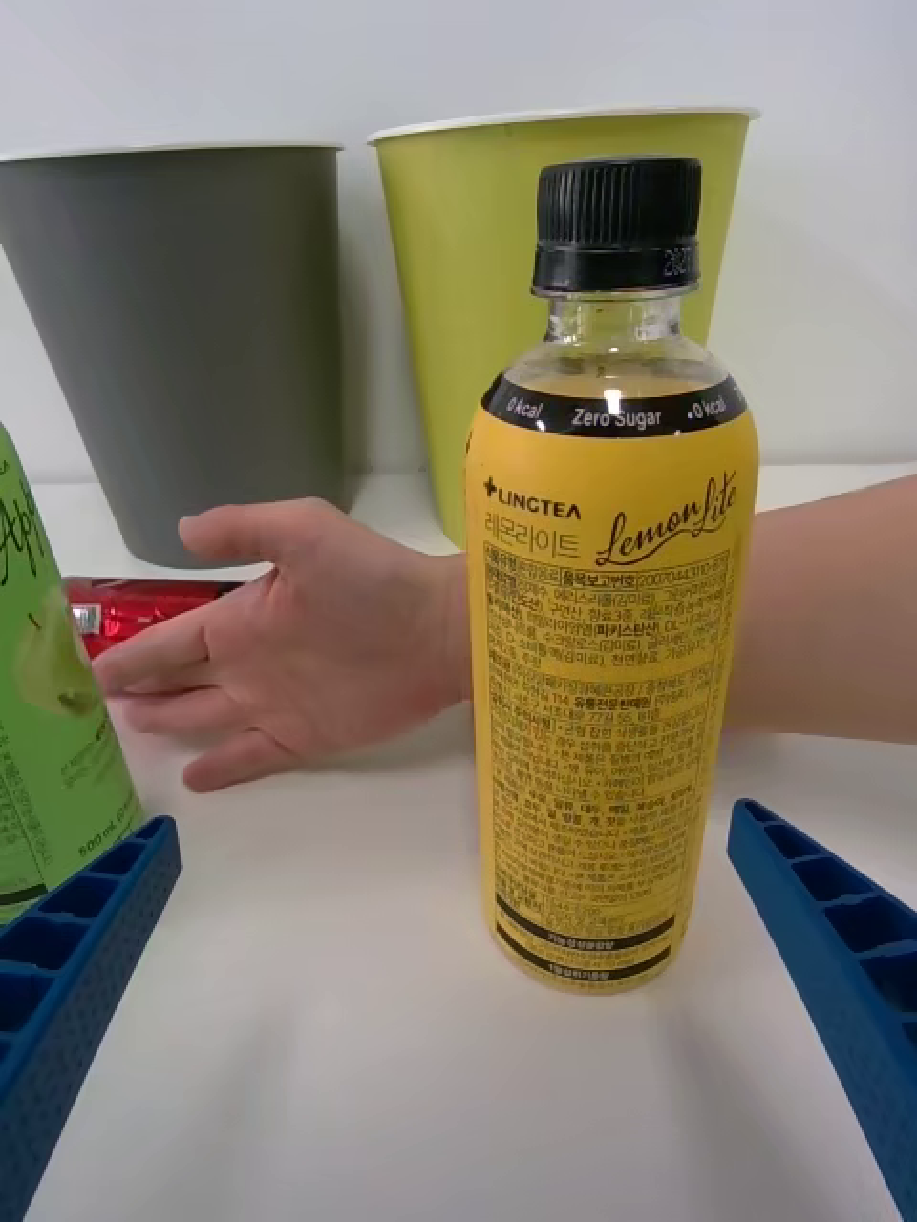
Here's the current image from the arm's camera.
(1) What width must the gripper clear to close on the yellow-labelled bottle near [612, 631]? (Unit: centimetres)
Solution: ~5.8 cm
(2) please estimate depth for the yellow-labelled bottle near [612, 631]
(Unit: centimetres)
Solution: ~15.0 cm
